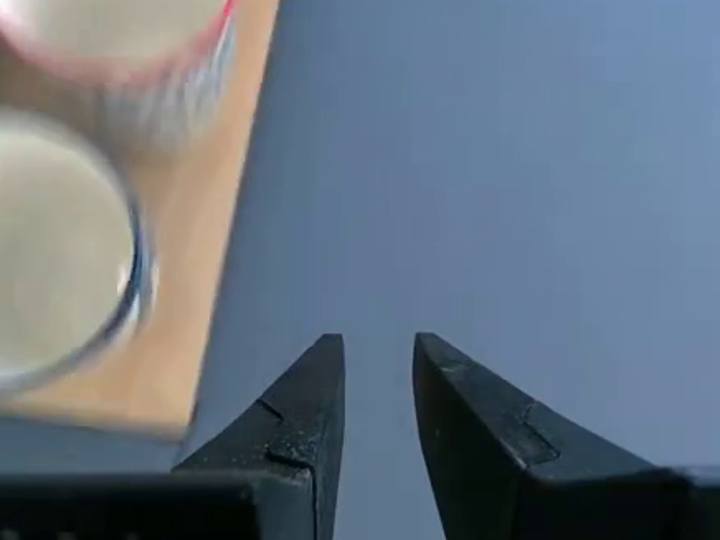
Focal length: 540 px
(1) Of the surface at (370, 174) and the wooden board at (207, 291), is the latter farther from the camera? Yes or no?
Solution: No.
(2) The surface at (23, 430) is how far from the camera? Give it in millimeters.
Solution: About 266 mm.
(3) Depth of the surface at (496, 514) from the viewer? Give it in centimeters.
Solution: About 6.9 cm.
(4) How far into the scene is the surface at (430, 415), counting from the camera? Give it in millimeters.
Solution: About 94 mm.
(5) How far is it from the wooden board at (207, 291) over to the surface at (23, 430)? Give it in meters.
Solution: About 0.117 m.
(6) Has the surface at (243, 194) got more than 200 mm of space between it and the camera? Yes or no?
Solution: Yes.
